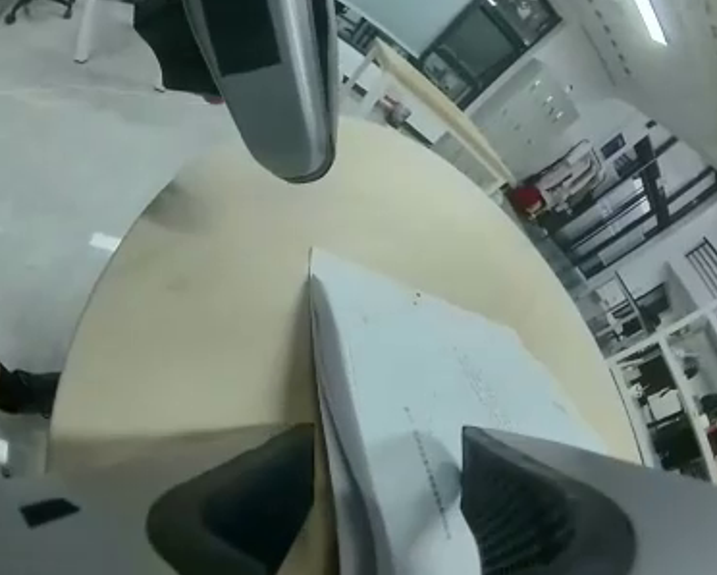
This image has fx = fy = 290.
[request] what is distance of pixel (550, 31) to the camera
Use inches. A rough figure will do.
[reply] 100 inches
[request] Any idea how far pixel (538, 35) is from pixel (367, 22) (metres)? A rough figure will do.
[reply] 2.27 metres
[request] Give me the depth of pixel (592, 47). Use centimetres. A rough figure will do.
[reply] 246 centimetres
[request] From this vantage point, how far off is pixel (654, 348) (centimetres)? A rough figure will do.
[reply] 173 centimetres
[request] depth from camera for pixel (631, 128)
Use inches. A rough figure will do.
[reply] 125 inches
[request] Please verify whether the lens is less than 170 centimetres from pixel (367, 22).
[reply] No
